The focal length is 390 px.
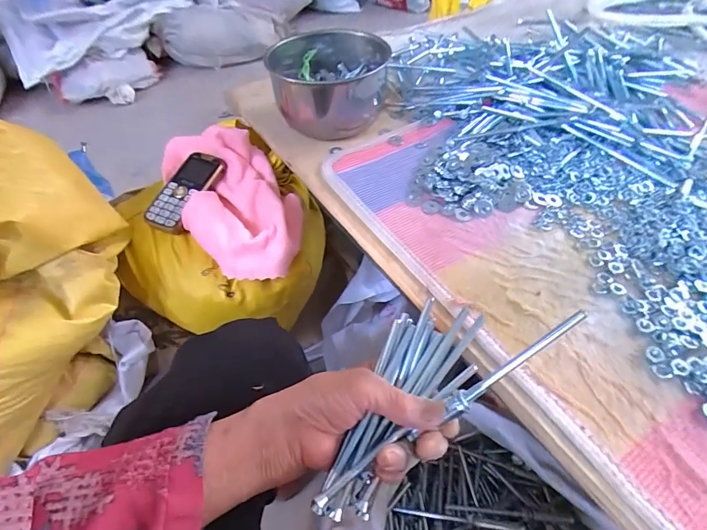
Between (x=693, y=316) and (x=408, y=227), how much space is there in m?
0.266

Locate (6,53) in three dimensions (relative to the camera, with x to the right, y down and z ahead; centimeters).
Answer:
(-123.8, -75.3, 140.2)

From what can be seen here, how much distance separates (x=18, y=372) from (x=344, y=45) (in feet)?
1.929

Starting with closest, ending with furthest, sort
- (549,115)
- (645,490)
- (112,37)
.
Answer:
(645,490) → (549,115) → (112,37)

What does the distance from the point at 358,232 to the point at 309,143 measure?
7.27 inches

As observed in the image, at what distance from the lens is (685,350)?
32.5 centimetres

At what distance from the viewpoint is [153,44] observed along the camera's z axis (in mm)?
1531

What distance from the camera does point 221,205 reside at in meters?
0.525

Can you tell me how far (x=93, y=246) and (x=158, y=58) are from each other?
1.551m

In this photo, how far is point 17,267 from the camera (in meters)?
0.453

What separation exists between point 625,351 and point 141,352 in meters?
0.546

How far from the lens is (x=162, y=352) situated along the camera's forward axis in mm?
546

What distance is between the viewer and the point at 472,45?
2.371 feet

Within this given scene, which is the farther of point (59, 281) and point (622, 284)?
point (59, 281)

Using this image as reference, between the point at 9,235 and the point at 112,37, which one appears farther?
the point at 112,37

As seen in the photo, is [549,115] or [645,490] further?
[549,115]

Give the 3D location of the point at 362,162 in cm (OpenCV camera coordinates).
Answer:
(1.2, -13.3, 50.9)

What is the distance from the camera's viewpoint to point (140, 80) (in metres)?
1.553

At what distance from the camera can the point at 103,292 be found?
456 mm

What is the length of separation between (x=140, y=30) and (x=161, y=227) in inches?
53.15

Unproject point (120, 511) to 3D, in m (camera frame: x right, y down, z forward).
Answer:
(-0.155, 0.164, 0.262)

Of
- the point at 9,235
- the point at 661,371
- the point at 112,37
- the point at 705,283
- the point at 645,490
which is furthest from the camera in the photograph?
the point at 112,37

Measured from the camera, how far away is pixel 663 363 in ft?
1.050
